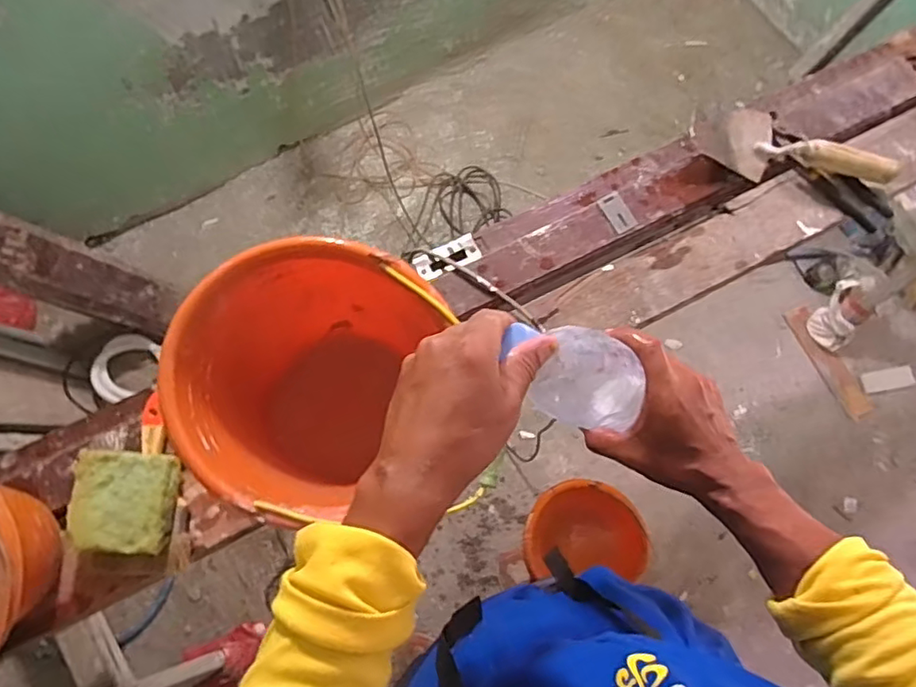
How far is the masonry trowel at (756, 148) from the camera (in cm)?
81.4
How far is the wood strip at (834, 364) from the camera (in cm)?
151.9
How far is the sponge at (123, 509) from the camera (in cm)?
67.9
